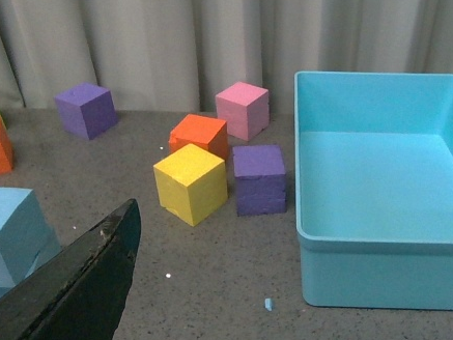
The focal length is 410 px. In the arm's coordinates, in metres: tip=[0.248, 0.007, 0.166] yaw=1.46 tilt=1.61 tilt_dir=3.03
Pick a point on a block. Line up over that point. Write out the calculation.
Block: pixel (190, 177)
Spot straight below the gripper: below the image
Error right in the image ≈ -0.101 m
Error up in the image ≈ 0.292 m
Image right, in the arm's axes = (cos(yaw), sin(yaw)) = (cos(1.46), sin(1.46)) = (0.111, 0.994)
Image up, in the arm's axes = (-sin(yaw), cos(yaw)) = (-0.994, 0.111)
Move = error right * image right + error up * image up = -0.101 * (0.111, 0.994) + 0.292 * (-0.994, 0.111) = (-0.301, -0.068) m
Goal = tip + move = (0.248, 0.007) + (-0.301, -0.068) = (-0.053, -0.061) m
Length of the move = sqrt((-0.301)^2 + (-0.068)^2) = 0.309 m
Already lined up (within 0.02 m)? 0.309 >= 0.02, so no
